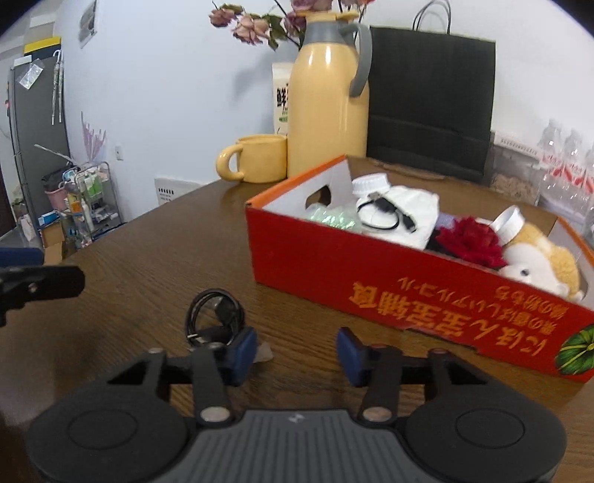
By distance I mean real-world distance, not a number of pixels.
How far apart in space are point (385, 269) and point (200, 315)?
14.2 centimetres

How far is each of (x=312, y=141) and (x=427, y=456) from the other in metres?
0.441

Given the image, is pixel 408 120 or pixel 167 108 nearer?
pixel 408 120

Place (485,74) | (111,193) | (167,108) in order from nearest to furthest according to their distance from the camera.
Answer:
1. (485,74)
2. (167,108)
3. (111,193)

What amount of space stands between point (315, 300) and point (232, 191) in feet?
0.995

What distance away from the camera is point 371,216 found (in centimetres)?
23.6

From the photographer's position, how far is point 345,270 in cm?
18.4

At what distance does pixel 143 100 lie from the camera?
0.927m

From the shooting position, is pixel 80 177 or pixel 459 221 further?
pixel 80 177

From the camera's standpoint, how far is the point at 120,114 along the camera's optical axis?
1.051 metres

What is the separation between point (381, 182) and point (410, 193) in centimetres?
3.4

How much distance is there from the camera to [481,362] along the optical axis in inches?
6.30

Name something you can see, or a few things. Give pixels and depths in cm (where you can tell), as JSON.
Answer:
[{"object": "coiled black cable", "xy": [215, 316]}, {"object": "red cardboard box", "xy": [427, 294], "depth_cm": 16.2}, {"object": "brown wooden table", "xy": [149, 260], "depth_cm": 27.1}]

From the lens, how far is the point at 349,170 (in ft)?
1.214

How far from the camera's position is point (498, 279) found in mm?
131

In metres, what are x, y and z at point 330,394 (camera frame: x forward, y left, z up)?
(0.152, -0.019, -0.076)

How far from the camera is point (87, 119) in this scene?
1267 millimetres

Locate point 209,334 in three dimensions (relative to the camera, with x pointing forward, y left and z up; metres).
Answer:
(0.175, 0.059, -0.044)
